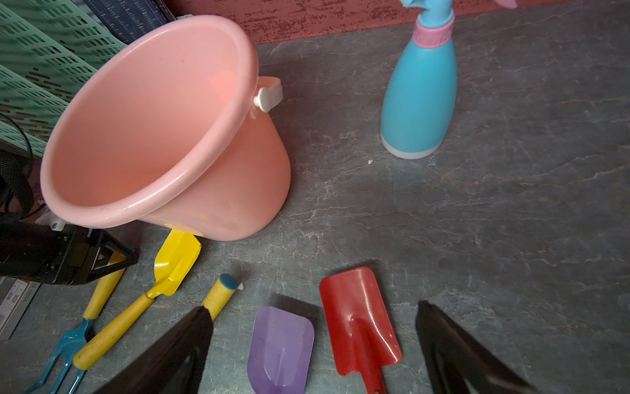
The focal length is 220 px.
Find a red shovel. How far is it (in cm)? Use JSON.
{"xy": [366, 349], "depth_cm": 23.1}
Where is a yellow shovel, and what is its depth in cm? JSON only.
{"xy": [178, 253], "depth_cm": 33.4}
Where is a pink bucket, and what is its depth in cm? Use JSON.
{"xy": [165, 149], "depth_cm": 29.6}
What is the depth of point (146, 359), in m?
0.067
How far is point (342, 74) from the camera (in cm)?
40.4
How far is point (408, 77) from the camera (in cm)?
22.2
